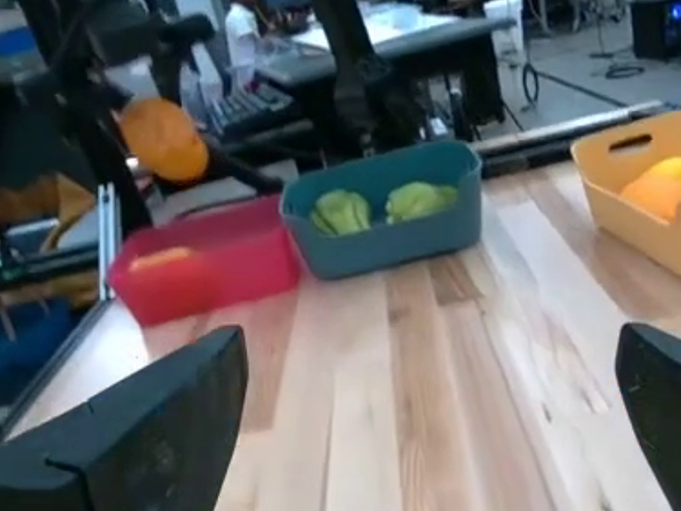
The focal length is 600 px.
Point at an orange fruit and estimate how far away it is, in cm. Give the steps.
Pixel: (158, 128)
Opposite edges: (130, 105), (201, 176)
Span in the image = sqrt((201 - 130)**2 + (176 - 105)**2) = 100 px
Real span ~ 9.2 cm
Depth = focal length * real span / span in the image = 600 * 9.2 / 100 = 55.2 cm
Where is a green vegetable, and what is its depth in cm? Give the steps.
Pixel: (340, 215)
Opposite edges: (313, 211), (369, 211)
Span in the image = 369 - 313 = 56 px
Real span ~ 6.1 cm
Depth = focal length * real span / span in the image = 600 * 6.1 / 56 = 65.4 cm
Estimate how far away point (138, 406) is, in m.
0.07
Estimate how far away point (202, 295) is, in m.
0.59
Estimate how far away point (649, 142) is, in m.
0.58
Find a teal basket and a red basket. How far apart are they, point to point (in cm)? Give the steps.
Teal basket: at (440, 164), depth ~ 66.6 cm
Red basket: at (238, 268), depth ~ 58.1 cm
Offset in the image plane ~ 23.6 cm
Depth offset = 66.6 - 58.1 = 8.5 cm
Straight-line distance = sqrt(offset in the image plane**2 + depth offset**2) = sqrt(23.6**2 + 8.5**2) = 25.1 cm
